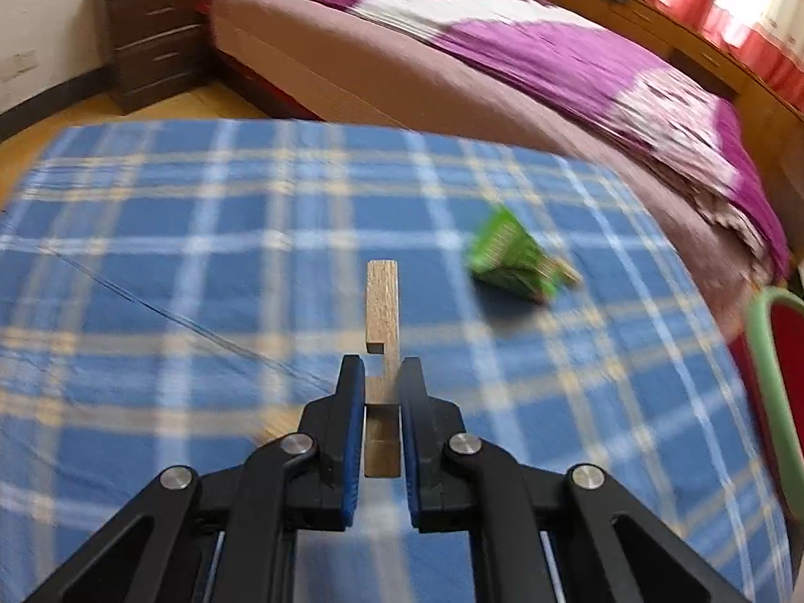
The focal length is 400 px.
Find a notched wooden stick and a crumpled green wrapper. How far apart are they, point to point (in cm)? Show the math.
Notched wooden stick: at (382, 311), depth ≈ 13.3 cm
Crumpled green wrapper: at (511, 256), depth ≈ 23.6 cm
Gap across the image ≈ 8.1 cm
Depth gap = 23.6 − 13.3 = 10.3 cm
Distance = √(gap across the image² + depth gap²) = √(8.1² + 10.3²) = 13.1 cm
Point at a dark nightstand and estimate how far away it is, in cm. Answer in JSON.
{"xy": [153, 33], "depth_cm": 108.5}
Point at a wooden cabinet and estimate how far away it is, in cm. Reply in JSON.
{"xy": [682, 33], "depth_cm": 181.5}
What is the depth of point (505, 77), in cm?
72.7
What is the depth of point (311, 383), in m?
0.170
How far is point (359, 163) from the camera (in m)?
0.283
